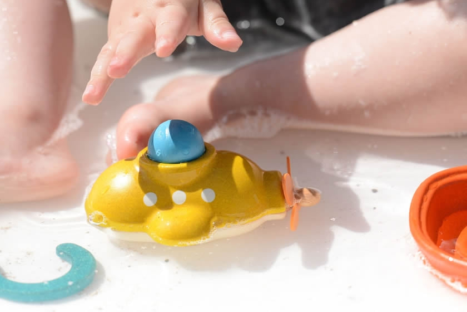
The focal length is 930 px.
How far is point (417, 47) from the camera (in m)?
0.694
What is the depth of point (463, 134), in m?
0.728
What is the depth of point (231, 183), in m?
0.598
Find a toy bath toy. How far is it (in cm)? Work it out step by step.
Position in the image: (190, 191)
Opposite edges: (88, 195), (318, 191)
Size in the image = √((318 - 88)² + (195 - 191)²) = 230 px
Physical size ≈ 14.8 cm
Depth = focal length × physical size / size in the image = 930 × 14.8 / 230 = 59.8 cm
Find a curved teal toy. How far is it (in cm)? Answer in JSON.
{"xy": [20, 288], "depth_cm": 57.7}
